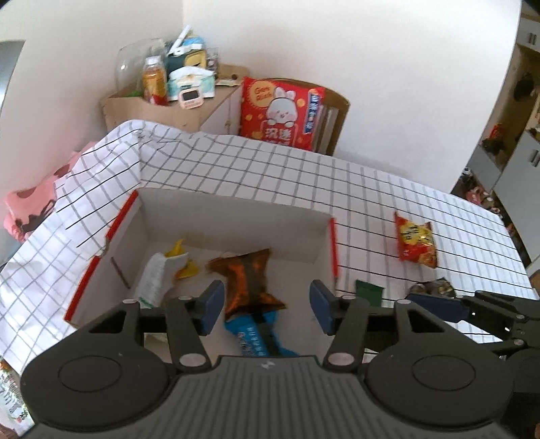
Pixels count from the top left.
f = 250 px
A string stretched from the white cardboard box located at (236, 206) to the green packet located at (370, 292) would measure twenty-four centimetres.
From the lens, the white pouch located at (154, 280) is about twenty-eight centimetres away.
The red-yellow snack bag located at (415, 243) is at a depth of thirty-eight centimetres.
distance from the red-yellow snack bag located at (415, 243) to the blue packet located at (253, 338) is roughly thirty-one centimetres
The green packet located at (370, 292) sits thirty-six centimetres from the camera.
Seen from the camera, the blue packet located at (253, 338) lies at a depth of twenty-seven centimetres.
When the red rabbit cushion located at (280, 115) and the yellow wrapper located at (188, 270) are compared by distance to the camera, the closer is the yellow wrapper.
